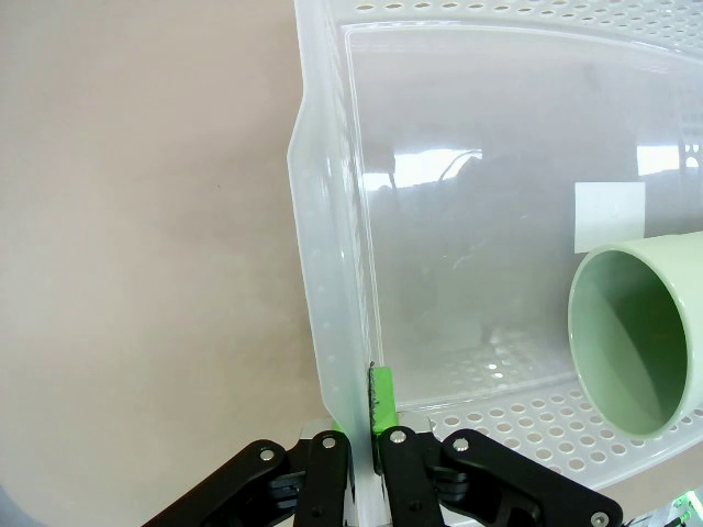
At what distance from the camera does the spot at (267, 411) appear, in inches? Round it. 9
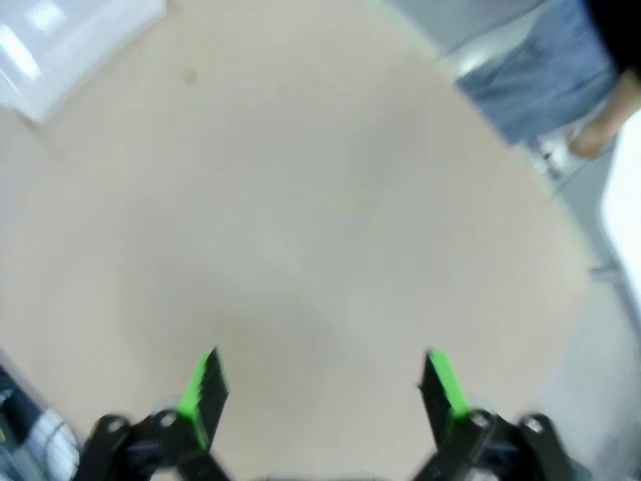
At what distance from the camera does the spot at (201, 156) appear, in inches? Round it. 13
